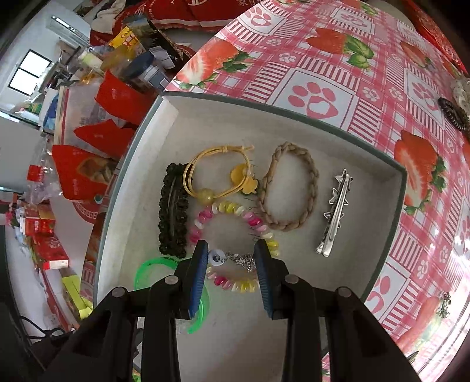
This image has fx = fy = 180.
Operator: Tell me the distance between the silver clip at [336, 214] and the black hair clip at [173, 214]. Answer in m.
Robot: I get 0.127 m.
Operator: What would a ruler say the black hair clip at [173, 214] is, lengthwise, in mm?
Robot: About 81 mm, I think.
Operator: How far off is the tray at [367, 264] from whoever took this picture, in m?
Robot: 0.091 m, roughly.
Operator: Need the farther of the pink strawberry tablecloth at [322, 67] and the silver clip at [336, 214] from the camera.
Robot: The farther one is the pink strawberry tablecloth.
